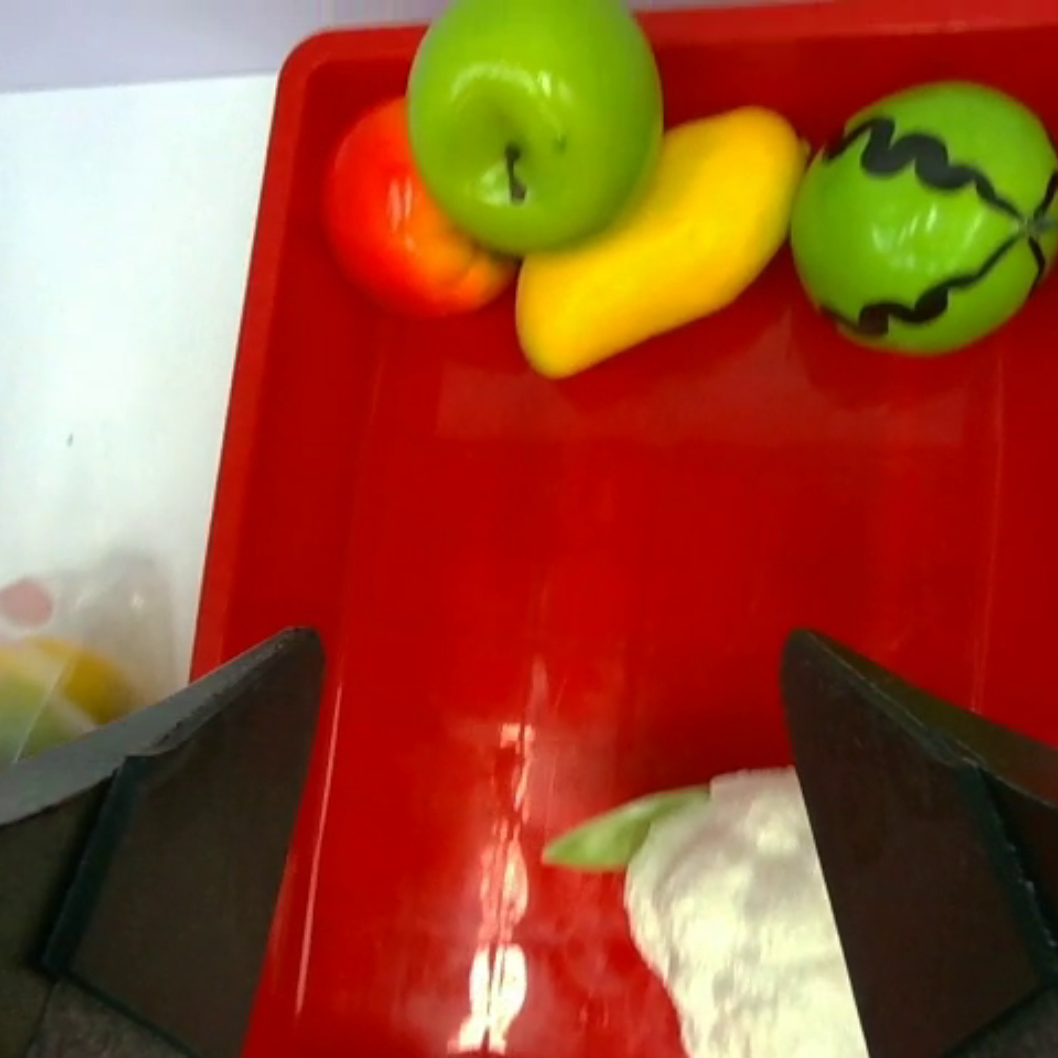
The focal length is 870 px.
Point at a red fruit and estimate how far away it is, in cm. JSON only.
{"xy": [395, 210], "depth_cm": 30.4}
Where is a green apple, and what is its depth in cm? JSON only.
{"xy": [532, 111], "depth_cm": 23.8}
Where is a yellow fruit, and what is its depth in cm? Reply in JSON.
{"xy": [660, 236], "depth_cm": 28.9}
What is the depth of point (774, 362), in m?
0.337
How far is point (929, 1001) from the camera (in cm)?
9.2
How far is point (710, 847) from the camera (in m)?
0.262
